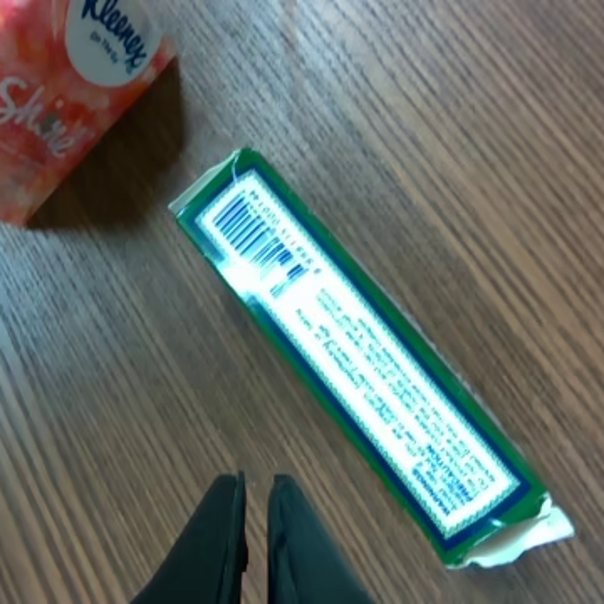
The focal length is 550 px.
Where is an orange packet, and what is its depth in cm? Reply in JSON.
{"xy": [4, 78], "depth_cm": 12.5}
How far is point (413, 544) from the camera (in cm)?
13.6
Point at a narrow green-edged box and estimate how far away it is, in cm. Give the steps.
Pixel: (448, 462)
Edge pixels: (216, 167), (519, 554)
Apparent size = sqrt((519 - 216)^2 + (554 - 167)^2) = 492 px
Real size: about 9.9 cm
Depth = focal length * real size / apparent size = 550 * 9.9 / 492 = 11.1 cm
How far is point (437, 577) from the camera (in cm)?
13.4
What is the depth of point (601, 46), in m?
0.14
